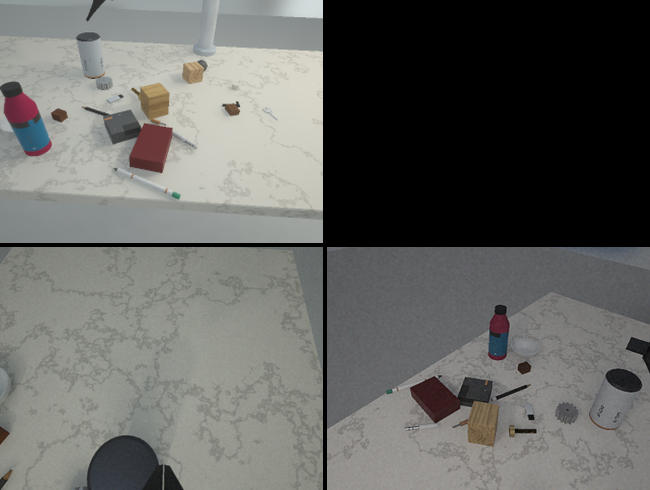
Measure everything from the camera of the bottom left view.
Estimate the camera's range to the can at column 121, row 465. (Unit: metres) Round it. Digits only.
0.18
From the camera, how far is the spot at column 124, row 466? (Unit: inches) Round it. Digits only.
7
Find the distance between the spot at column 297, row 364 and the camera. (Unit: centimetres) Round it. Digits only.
36
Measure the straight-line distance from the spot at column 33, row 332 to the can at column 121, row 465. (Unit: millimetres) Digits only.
350
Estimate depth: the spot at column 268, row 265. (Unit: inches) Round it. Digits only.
19
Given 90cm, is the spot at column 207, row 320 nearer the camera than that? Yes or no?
Yes.
